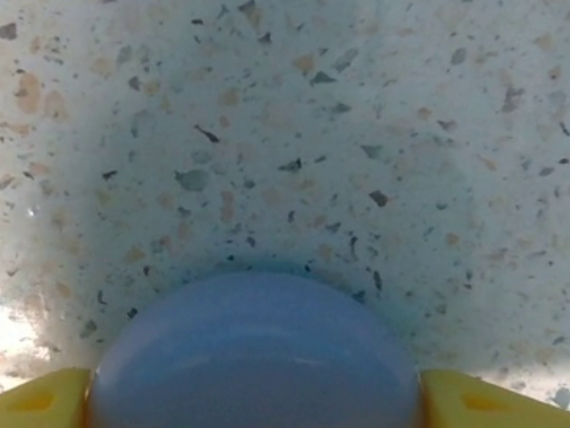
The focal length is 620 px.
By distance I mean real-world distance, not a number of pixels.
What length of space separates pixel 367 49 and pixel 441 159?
2.0 centimetres

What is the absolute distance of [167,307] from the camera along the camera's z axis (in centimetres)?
8.4

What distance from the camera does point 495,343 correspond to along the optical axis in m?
0.102

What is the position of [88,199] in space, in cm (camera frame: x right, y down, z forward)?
(-2.9, -0.2, 8.9)

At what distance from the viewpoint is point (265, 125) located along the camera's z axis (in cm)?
8.7

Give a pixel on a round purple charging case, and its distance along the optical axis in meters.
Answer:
(254, 383), 0.079 meters

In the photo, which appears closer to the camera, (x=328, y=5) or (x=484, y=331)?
(x=328, y=5)

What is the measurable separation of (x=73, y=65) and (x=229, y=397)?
4.9 centimetres

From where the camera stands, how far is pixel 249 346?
0.079 m

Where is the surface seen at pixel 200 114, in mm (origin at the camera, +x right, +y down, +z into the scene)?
(-12, -14, 86)

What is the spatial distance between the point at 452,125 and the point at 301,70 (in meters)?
0.023

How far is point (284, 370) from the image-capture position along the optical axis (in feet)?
0.259

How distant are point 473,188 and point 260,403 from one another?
0.142 feet

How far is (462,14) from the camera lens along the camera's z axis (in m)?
0.083

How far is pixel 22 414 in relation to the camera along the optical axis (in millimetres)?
77

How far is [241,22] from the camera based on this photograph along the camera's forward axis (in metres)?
0.081
